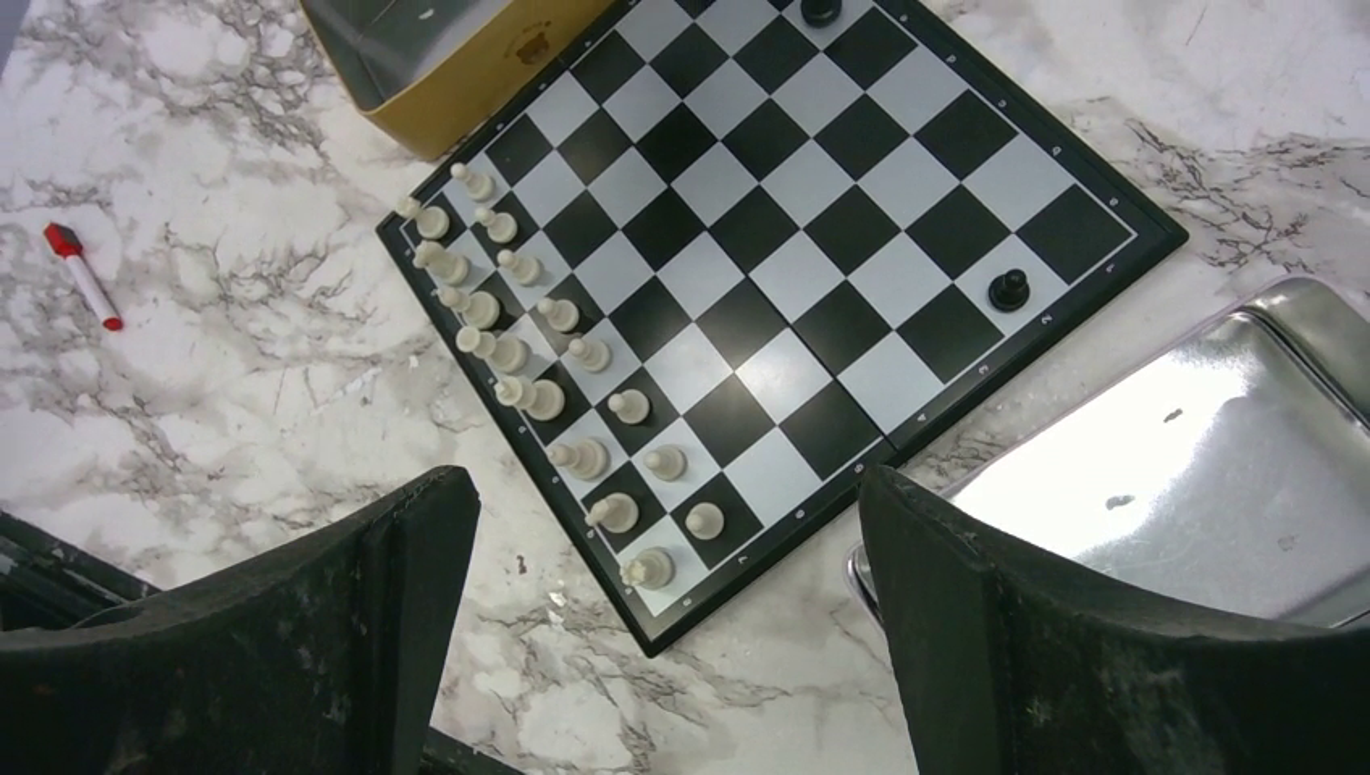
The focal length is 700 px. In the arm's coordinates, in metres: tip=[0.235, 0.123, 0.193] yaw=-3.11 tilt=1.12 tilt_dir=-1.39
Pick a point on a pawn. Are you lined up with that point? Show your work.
Pawn: pixel (496, 222)
Going straight down, the gripper lands at: (793, 515)
Error right in the picture ≈ -0.142 m
Error up in the picture ≈ 0.151 m
Picture right, in the arm's axes = (cos(yaw), sin(yaw)) = (cos(-3.11), sin(-3.11)) = (-1.000, -0.032)
Picture up, in the arm's axes = (-sin(yaw), cos(yaw)) = (0.032, -1.000)
Move = error right × picture right + error up × picture up = -0.142 × (-1.000, -0.032) + 0.151 × (0.032, -1.000) = (0.147, -0.146) m
Goal = tip + move = (0.235, 0.123) + (0.147, -0.146) = (0.382, -0.023) m
Distance to move = √(0.147² + (-0.146)²) = 0.207 m
Lined up (within 0.02 m)? 0.207 ≥ 0.02, so no
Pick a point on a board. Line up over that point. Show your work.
Board: pixel (782, 184)
Going straight down, the gripper lands at: (793, 515)
Error right in the picture ≈ 0.003 m
Error up in the picture ≈ 0.152 m
Picture right, in the arm's axes = (cos(yaw), sin(yaw)) = (cos(-3.11), sin(-3.11)) = (-1.000, -0.032)
Picture up, in the arm's axes = (-sin(yaw), cos(yaw)) = (0.032, -1.000)
Move = error right × picture right + error up × picture up = 0.003 × (-1.000, -0.032) + 0.152 × (0.032, -1.000) = (0.002, -0.152) m
Goal = tip + move = (0.235, 0.123) + (0.002, -0.152) = (0.237, -0.029) m
Distance to move = √(0.002² + (-0.152)²) = 0.152 m
Already lined up (within 0.02 m)? 0.152 ≥ 0.02, so no
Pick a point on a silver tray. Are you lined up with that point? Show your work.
Silver tray: pixel (1191, 485)
Going straight down, the gripper lands at: (793, 515)
Error right in the picture ≈ 0.153 m
Error up in the picture ≈ 0.008 m
Picture right, in the arm's axes = (cos(yaw), sin(yaw)) = (cos(-3.11), sin(-3.11)) = (-1.000, -0.032)
Picture up, in the arm's axes = (-sin(yaw), cos(yaw)) = (0.032, -1.000)
Move = error right × picture right + error up × picture up = 0.153 × (-1.000, -0.032) + 0.008 × (0.032, -1.000) = (-0.153, -0.013) m
Goal = tip + move = (0.235, 0.123) + (-0.153, -0.013) = (0.082, 0.110) m
Distance to move = √((-0.153)² + (-0.013)²) = 0.154 m
Lined up (within 0.02 m)? 0.154 ≥ 0.02, so no
